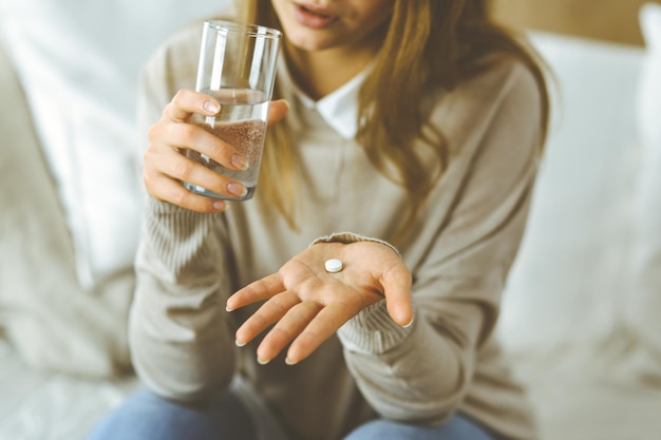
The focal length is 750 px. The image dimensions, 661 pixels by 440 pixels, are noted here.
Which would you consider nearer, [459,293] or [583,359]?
[459,293]

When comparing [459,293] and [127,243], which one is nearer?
[459,293]

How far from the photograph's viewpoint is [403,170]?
1017 millimetres

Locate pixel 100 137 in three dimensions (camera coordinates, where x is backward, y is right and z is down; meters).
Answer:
(-1.23, -0.38, -0.14)

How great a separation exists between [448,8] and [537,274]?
2.15 feet

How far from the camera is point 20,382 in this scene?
1.16 metres

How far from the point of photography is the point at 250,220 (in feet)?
3.44

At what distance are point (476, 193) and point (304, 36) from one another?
12.8 inches

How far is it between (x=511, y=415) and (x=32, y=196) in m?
0.81

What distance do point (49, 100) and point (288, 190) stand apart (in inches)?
18.3

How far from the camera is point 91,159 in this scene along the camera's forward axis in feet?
4.02

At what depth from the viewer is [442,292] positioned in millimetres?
975

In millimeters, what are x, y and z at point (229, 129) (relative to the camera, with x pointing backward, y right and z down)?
(-717, -97, -87)

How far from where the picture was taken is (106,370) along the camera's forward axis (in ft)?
3.96

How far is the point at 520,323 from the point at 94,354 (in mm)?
785

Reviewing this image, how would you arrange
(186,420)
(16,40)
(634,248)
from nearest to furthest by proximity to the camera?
(186,420) < (16,40) < (634,248)

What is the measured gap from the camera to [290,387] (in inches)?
42.8

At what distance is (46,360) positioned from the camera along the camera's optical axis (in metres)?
1.19

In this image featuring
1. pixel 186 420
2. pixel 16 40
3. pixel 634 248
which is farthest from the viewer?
pixel 634 248

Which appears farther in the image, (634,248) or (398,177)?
(634,248)

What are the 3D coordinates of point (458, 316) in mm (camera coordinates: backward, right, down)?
(-962, 165, 124)

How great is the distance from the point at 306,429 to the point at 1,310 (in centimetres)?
52

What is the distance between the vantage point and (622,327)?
145 cm
